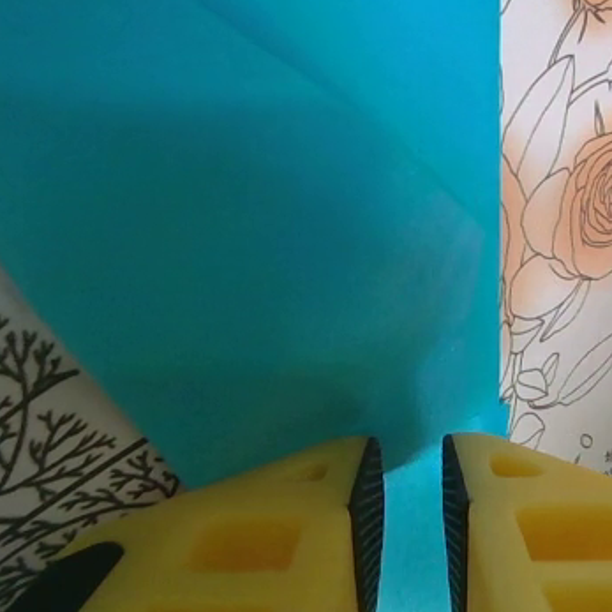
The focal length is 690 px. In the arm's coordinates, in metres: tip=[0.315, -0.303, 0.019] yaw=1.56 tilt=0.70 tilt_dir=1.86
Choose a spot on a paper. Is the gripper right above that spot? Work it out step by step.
Paper: pixel (216, 104)
Where the gripper would land: (390, 448)
Offset right in the image ~ -0.022 m
Offset up in the image ~ 0.050 m
Image right, in the arm's axes = (cos(yaw), sin(yaw)) = (cos(1.56), sin(1.56)) = (0.011, 1.000)
Image up, in the arm's axes = (-sin(yaw), cos(yaw)) = (-1.000, 0.011)
Move = offset right * image right + offset up * image up = -0.022 * (0.011, 1.000) + 0.050 * (-1.000, 0.011) = (-0.050, -0.021) m
Goal = tip + move = (0.315, -0.303) + (-0.050, -0.021) = (0.265, -0.324) m
Length of the move = sqrt((-0.050)**2 + (-0.021)**2) = 0.054 m
Lined up (within 0.02 m)? 0.054 >= 0.02, so no
